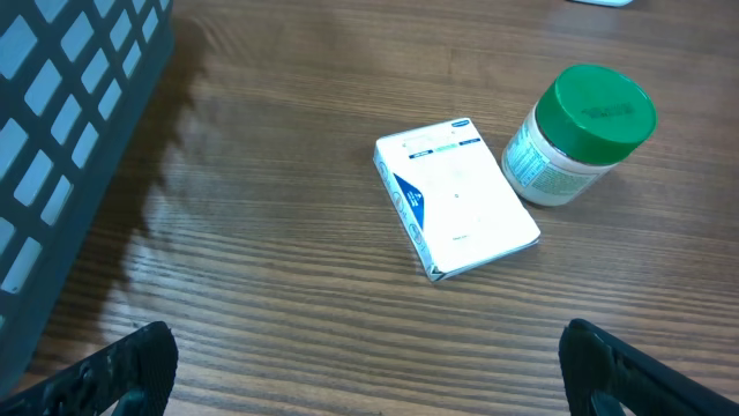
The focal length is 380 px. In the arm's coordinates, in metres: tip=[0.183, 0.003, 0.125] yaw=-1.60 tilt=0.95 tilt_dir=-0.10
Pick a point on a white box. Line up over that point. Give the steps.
White box: pixel (468, 221)
Spot straight below the gripper: (343, 380)
Gap right in the picture ~ 0.076 m
Gap up in the picture ~ 0.096 m
Picture right, in the arm's axes = (cos(yaw), sin(yaw)) = (cos(-1.60), sin(-1.60)) = (-0.029, -1.000)
Picture up, in the arm's axes = (-sin(yaw), cos(yaw)) = (1.000, -0.029)
Move = gap right * picture right + gap up * picture up = 0.076 * (-0.029, -1.000) + 0.096 * (1.000, -0.029) = (0.094, -0.079) m
New position = tip + move = (0.183, 0.003) + (0.094, -0.079) = (0.277, -0.076) m
Length of the move = sqrt(0.094**2 + (-0.079)**2) = 0.123 m
Lined up to begin with (within 0.02 m)? 0.123 >= 0.02, so no
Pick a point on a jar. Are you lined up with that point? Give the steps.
Jar: pixel (591, 120)
Spot straight below the gripper: (343, 380)
Gap right in the picture ~ 0.136 m
Gap up in the picture ~ 0.137 m
Picture right, in the arm's axes = (cos(yaw), sin(yaw)) = (cos(-1.60), sin(-1.60)) = (-0.029, -1.000)
Picture up, in the arm's axes = (-sin(yaw), cos(yaw)) = (1.000, -0.029)
Move = gap right * picture right + gap up * picture up = 0.136 * (-0.029, -1.000) + 0.137 * (1.000, -0.029) = (0.133, -0.140) m
New position = tip + move = (0.183, 0.003) + (0.133, -0.140) = (0.316, -0.137) m
Length of the move = sqrt(0.133**2 + (-0.140)**2) = 0.193 m
Lined up (within 0.02 m)? 0.193 >= 0.02, so no
